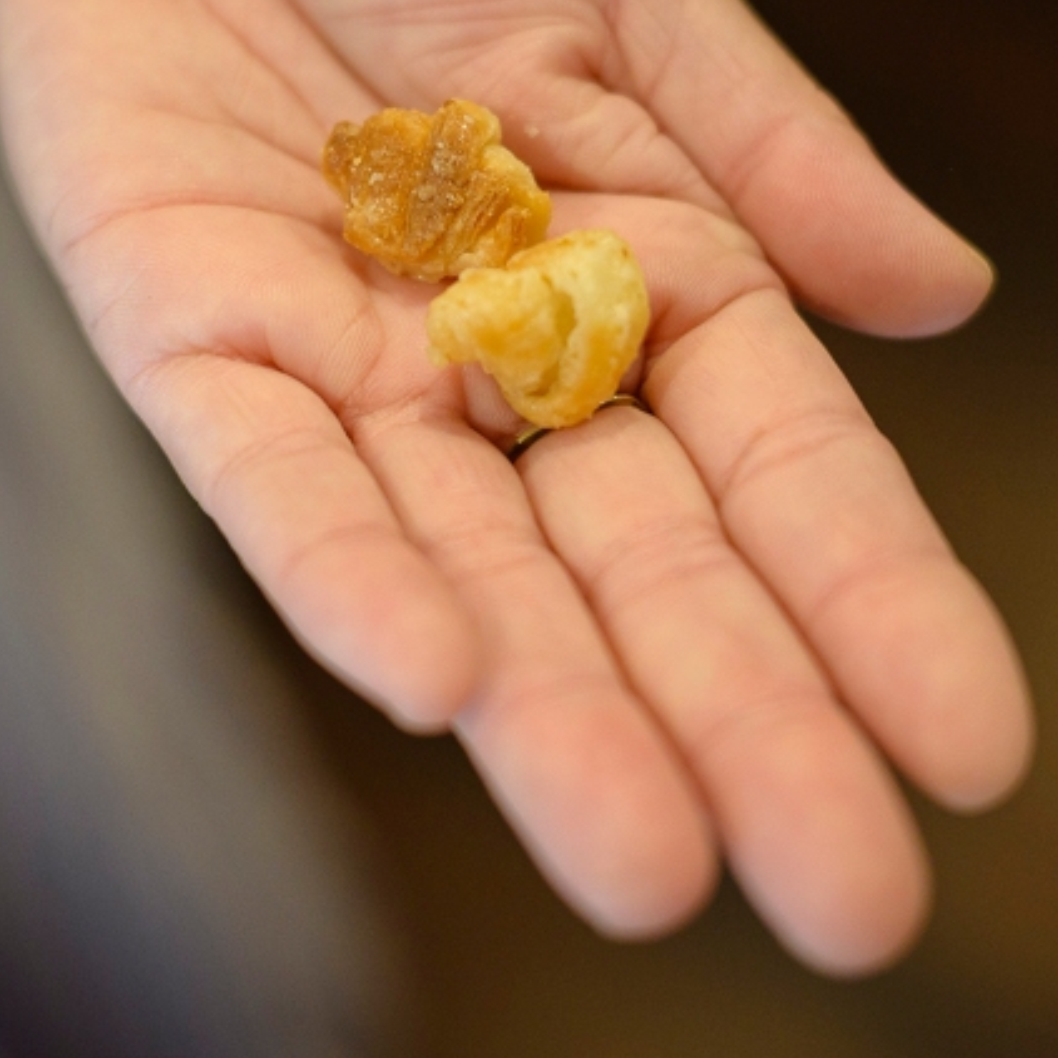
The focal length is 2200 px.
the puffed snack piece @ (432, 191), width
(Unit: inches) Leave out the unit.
0.9

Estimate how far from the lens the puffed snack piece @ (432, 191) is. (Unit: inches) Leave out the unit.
8.5

